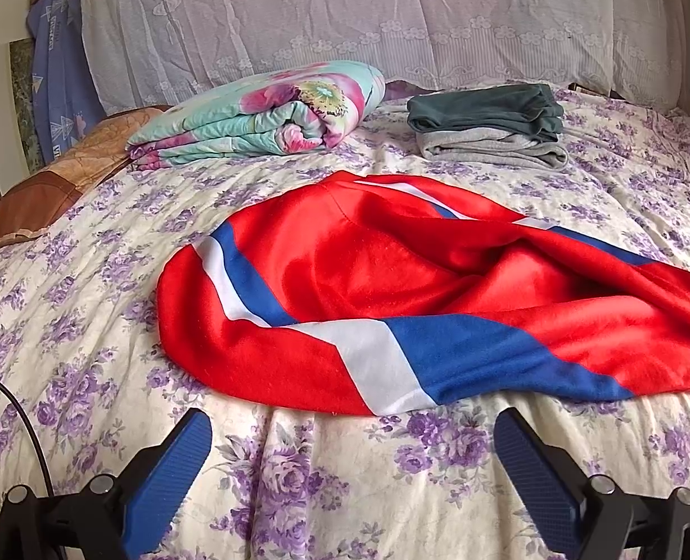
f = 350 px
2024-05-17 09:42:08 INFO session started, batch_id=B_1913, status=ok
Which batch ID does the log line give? B_1913
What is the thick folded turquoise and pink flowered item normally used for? It is normally used as a cover to keep someone warm in bed.
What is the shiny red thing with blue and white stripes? It looks like a piece of clothing, possibly a sports jacket or track pants.
Find which of the rolled floral quilt at [264, 113] and the surface at [158, 307] lies farther from the camera. Between the surface at [158, 307] and the rolled floral quilt at [264, 113], the one that lies farther from the camera is the rolled floral quilt at [264, 113].
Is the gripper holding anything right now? No, its two jaws are open and nothing is held between them.
Taking depth into account, what's the distance between the surface at [153, 468] and the rolled floral quilt at [264, 113]? Taking depth into account, the surface at [153, 468] and the rolled floral quilt at [264, 113] are 538mm apart.
